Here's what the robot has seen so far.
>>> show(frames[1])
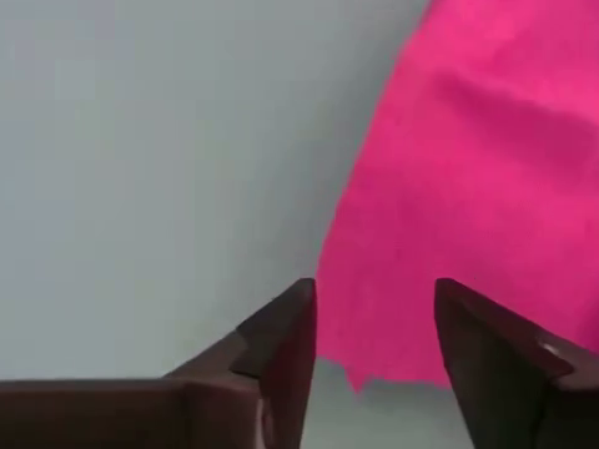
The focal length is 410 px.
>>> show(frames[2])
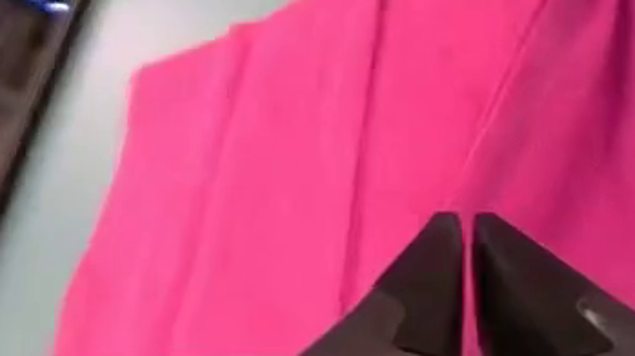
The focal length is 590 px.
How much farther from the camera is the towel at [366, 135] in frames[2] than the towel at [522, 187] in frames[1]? 14.3 centimeters
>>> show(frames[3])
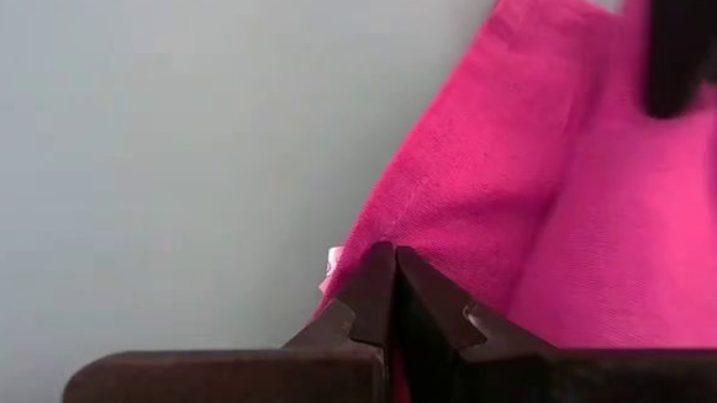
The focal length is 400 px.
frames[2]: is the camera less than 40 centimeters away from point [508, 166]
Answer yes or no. Yes
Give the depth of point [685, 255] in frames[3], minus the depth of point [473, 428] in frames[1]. 2.2 centimeters
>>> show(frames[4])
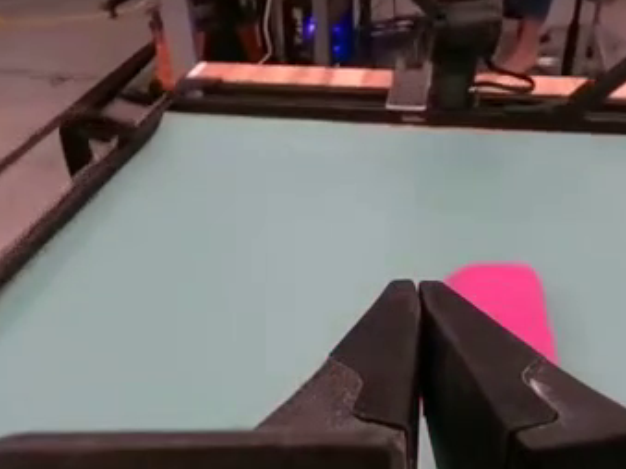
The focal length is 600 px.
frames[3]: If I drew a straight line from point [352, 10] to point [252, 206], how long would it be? 6.8 centimeters
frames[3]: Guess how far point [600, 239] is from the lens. 10.0 centimeters
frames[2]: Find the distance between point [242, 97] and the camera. 38.6 centimeters
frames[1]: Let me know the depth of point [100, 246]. 19.8 centimeters
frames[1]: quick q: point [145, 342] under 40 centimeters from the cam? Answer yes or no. Yes
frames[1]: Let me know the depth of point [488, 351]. 7.2 centimeters
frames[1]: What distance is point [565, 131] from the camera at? 14.7 centimeters
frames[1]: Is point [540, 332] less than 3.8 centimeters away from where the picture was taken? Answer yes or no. No
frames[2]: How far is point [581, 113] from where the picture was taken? 20.5 centimeters
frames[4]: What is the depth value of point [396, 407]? 6.3 centimeters
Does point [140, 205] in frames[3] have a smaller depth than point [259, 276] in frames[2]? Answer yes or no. Yes
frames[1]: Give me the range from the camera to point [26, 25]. 23.8 centimeters
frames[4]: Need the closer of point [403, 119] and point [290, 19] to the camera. Point [403, 119]
